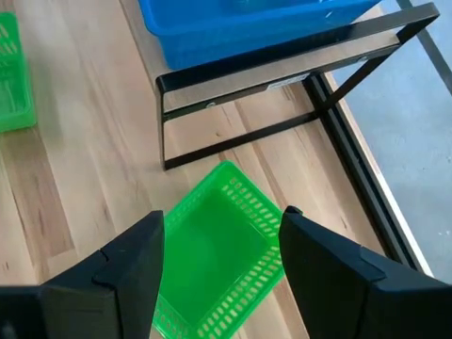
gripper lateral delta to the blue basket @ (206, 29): 0.5 cm to the left
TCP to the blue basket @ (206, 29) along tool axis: 8.0 cm
